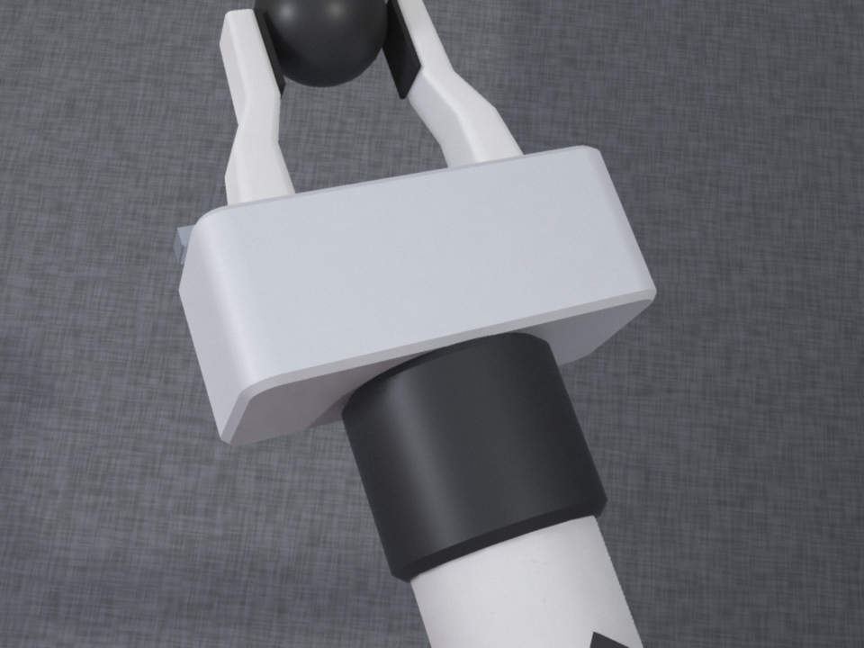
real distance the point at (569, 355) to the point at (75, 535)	96.3 centimeters
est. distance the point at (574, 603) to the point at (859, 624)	100.9 centimeters
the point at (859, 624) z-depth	116.4 centimeters
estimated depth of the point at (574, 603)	27.4 centimeters
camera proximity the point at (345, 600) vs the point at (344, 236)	the point at (344, 236)
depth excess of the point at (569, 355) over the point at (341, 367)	7.2 centimeters
